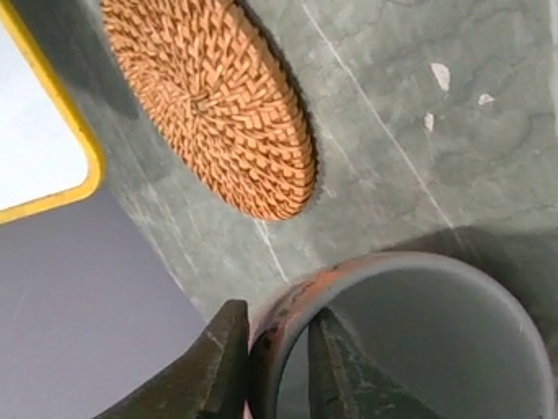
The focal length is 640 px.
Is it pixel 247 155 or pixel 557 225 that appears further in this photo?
pixel 247 155

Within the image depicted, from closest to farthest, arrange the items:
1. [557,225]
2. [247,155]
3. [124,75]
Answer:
[557,225] < [247,155] < [124,75]

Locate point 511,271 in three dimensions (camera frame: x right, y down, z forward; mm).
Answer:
(54, 14, 146)

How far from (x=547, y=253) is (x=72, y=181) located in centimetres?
20.1

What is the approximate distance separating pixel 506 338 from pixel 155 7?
0.131 meters

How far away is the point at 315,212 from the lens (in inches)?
8.05

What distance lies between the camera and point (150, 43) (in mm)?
203

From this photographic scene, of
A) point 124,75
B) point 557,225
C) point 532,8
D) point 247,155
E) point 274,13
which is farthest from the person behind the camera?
point 124,75

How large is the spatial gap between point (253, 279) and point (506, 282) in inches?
6.29

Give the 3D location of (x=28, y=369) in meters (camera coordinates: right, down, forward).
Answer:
(-0.163, 0.104, 0.412)

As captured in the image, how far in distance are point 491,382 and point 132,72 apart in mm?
160

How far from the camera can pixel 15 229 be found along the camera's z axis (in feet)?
1.338

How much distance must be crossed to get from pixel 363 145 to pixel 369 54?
29mm

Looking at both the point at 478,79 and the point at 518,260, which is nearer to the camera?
the point at 478,79

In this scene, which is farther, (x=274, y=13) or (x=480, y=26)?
(x=274, y=13)

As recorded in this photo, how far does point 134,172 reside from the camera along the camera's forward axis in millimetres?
336

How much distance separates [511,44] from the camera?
0.360 ft

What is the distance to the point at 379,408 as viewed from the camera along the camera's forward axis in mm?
88

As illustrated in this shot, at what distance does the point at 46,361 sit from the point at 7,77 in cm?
23.0

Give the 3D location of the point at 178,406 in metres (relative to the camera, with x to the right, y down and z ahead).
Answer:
(-0.014, 0.027, 0.086)

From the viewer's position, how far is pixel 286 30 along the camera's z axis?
0.157m

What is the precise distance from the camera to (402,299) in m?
0.167

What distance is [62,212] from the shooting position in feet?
1.375
